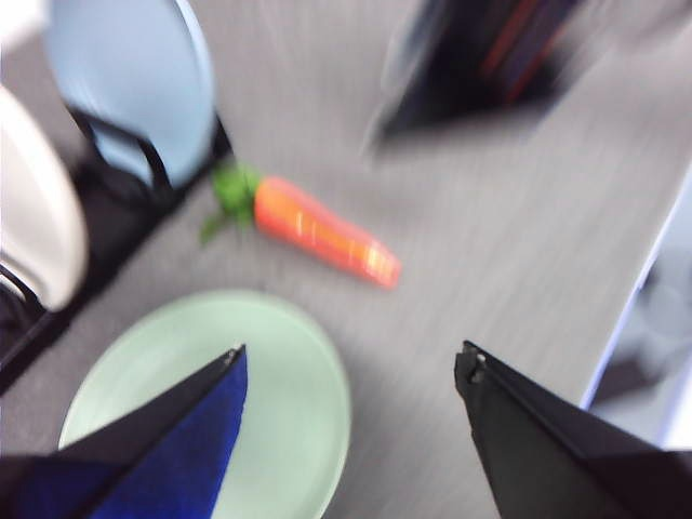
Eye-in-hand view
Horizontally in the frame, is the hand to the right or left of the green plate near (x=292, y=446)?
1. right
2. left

1. right

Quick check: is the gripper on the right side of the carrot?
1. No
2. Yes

2. Yes

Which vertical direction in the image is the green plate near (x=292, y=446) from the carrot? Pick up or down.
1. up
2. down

2. down

